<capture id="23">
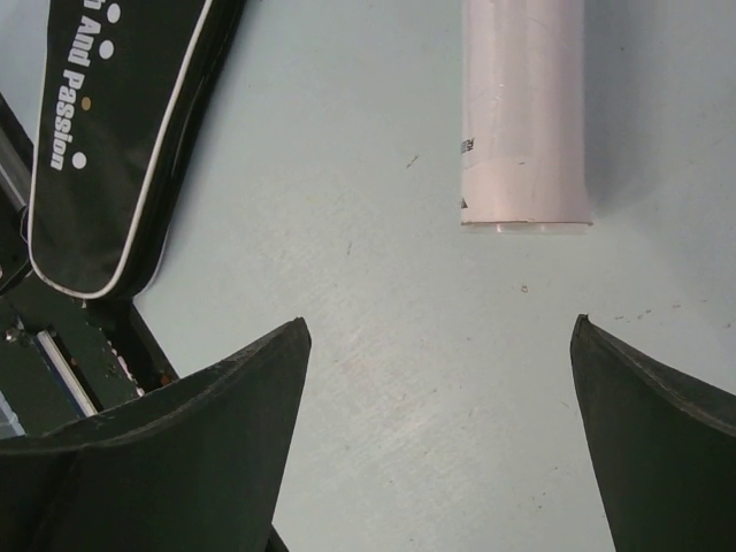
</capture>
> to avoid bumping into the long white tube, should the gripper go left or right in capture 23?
Left.
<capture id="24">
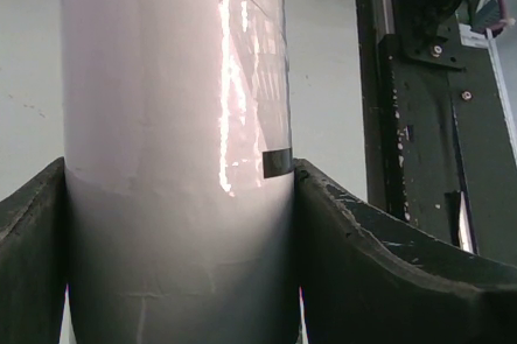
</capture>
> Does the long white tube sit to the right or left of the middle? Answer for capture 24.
Left.
